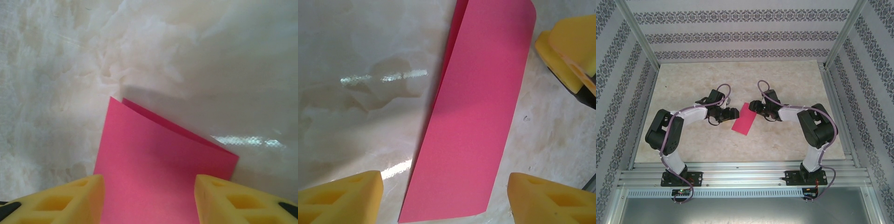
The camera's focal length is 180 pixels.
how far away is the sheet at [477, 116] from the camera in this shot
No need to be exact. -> about 6 in
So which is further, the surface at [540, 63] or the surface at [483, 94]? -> the surface at [540, 63]
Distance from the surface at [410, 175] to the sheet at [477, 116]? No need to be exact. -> about 3 in
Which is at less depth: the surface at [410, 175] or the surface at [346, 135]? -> the surface at [346, 135]
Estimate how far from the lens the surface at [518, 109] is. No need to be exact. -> about 8 in
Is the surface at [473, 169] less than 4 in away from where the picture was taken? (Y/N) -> N
